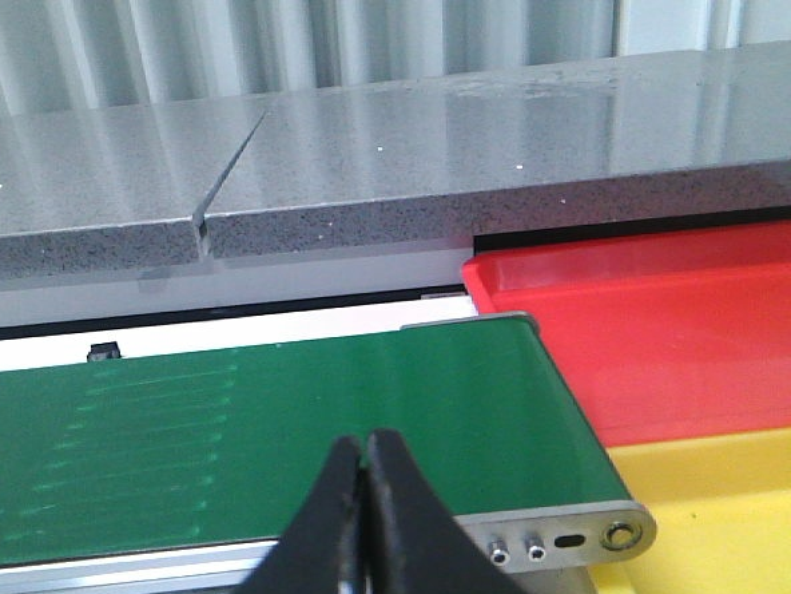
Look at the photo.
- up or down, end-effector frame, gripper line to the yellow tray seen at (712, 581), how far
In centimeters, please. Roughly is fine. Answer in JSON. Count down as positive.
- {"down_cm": 15}
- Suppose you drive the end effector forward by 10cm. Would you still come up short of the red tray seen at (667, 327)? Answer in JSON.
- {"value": true}
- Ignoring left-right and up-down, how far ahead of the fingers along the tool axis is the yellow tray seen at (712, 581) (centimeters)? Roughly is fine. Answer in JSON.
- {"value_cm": 14}
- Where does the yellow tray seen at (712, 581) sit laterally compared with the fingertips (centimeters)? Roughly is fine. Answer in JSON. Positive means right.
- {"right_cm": 15}
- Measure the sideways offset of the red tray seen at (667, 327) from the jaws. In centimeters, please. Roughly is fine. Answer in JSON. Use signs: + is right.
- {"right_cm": 22}
